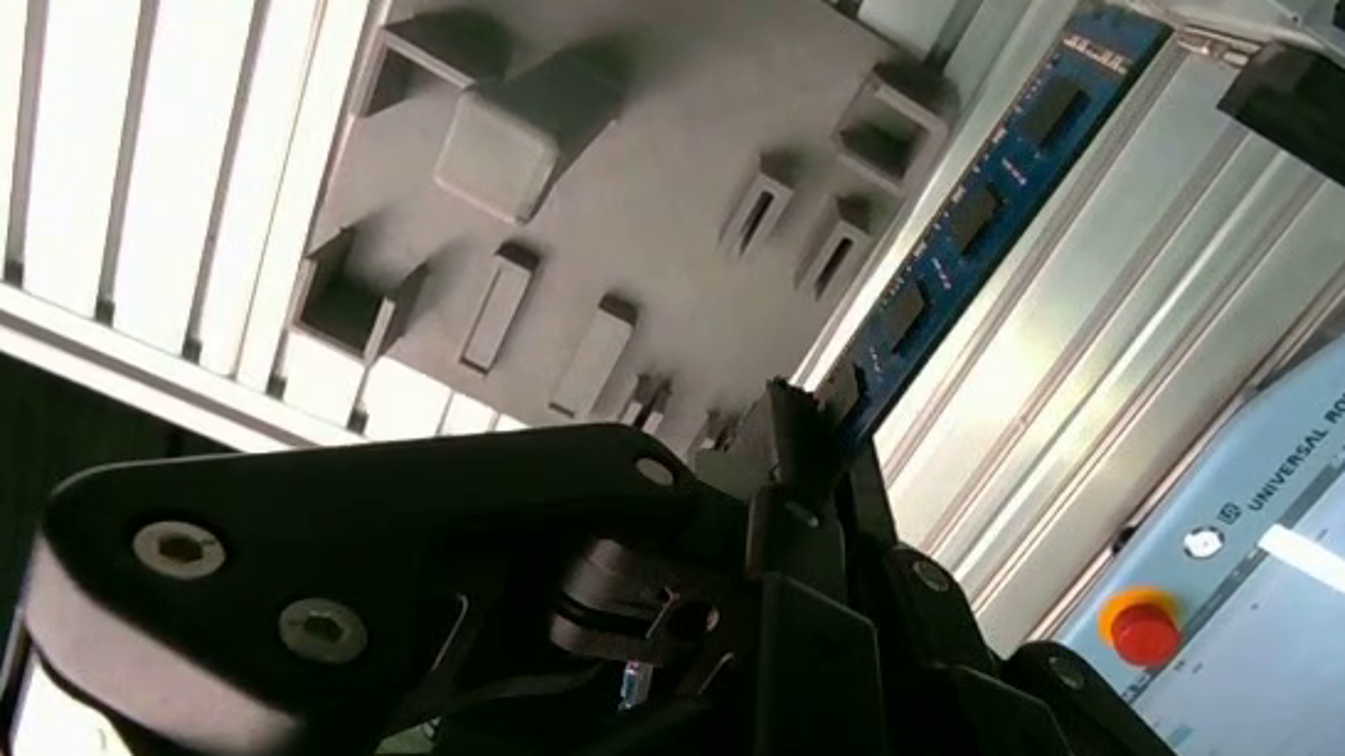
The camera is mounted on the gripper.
Q: What depth does the camera see the red stop button at [1144, 631] at? Tell me briefly.
A: Estimated at 17.7 inches.
Q: To grasp the red stop button at [1144, 631], what opening width is needed? Answer in a sentence.
A: It's about 1.1 inches across.
